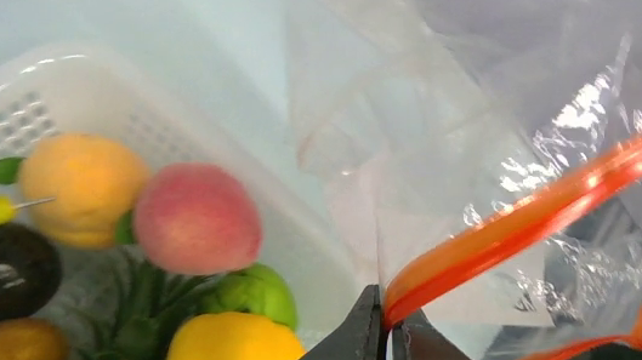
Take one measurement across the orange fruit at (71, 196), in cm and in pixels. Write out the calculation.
True span ≈ 7.0 cm
Edges: (51, 237), (102, 137)
Span in the image = √((102 - 51)² + (237 - 137)²) = 112 px
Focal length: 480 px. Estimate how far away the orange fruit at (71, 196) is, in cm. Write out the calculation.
Distance from the camera = focal length · true span / span in the image = 480 · 7.0 / 112 = 30.0 cm
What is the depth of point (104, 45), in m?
0.388
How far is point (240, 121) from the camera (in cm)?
43.1
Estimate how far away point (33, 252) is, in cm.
28.4
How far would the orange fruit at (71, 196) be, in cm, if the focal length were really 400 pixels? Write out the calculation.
Distance from the camera = focal length · true span / span in the image = 400 · 7.0 / 112 = 25.0 cm
